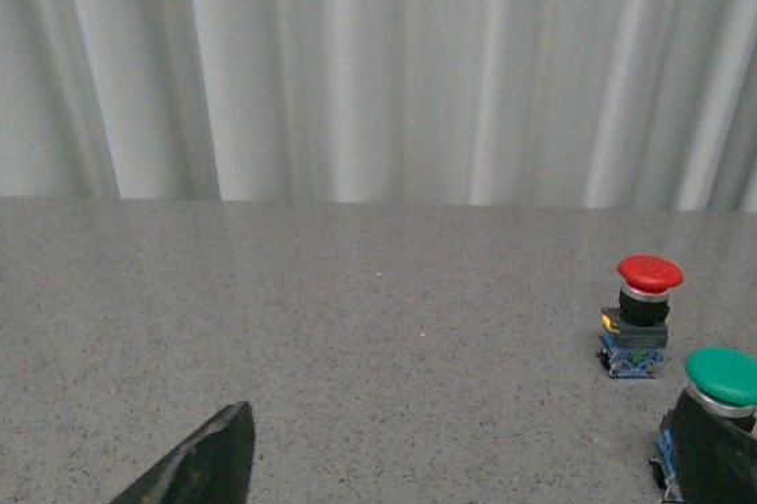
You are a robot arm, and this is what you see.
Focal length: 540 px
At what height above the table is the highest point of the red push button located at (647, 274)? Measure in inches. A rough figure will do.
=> 3
